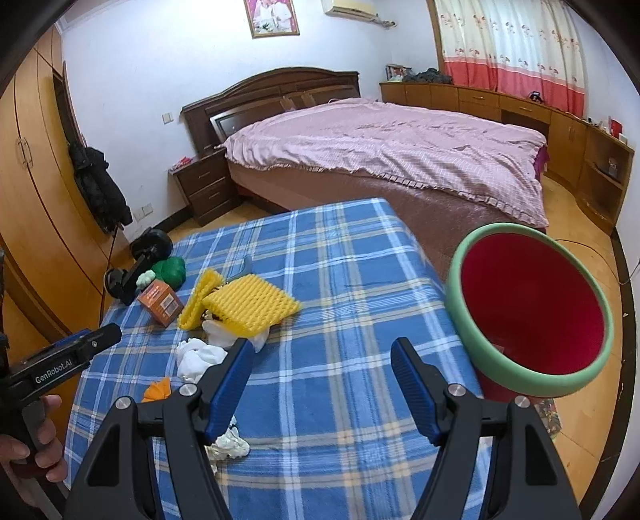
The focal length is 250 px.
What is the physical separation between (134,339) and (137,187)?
1957mm

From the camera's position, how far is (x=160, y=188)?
167.6 cm

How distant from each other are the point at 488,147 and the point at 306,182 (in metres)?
0.82

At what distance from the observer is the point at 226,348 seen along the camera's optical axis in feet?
0.79

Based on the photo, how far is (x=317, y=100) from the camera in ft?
6.87

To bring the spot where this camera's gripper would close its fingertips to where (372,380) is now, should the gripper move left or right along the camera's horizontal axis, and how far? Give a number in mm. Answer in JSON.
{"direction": "right", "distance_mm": 44}

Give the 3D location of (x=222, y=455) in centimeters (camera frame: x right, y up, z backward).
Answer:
(-8.3, -14.8, -15.4)

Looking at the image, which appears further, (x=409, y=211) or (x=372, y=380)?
(x=409, y=211)

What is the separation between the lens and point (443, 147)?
0.81 meters

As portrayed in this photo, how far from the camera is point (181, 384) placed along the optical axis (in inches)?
8.92

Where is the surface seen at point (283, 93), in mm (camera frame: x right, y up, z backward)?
(-374, 1817, -1893)

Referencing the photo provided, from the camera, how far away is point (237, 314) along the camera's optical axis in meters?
0.23

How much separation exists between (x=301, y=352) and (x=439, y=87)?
3283mm

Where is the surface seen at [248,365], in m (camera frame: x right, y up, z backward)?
(-0.034, -0.041, -0.107)

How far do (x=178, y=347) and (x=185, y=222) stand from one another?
2111mm

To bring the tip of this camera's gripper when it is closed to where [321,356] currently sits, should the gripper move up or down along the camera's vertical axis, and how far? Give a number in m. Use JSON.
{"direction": "down", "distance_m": 0.039}

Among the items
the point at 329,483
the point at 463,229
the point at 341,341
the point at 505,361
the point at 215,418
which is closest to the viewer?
the point at 215,418

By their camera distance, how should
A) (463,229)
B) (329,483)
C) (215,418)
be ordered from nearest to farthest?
(215,418) → (329,483) → (463,229)

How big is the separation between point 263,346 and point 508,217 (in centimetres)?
65.8

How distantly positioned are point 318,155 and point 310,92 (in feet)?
5.64

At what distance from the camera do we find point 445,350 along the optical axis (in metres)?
0.20

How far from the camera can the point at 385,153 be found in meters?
0.77

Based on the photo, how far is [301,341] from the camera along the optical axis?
24.6cm

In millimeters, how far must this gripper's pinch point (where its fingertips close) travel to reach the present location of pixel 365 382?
99

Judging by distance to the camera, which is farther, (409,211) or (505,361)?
(409,211)

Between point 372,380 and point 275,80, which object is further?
point 275,80

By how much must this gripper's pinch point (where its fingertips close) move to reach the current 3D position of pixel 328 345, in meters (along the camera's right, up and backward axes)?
(0.006, -0.030, -0.108)
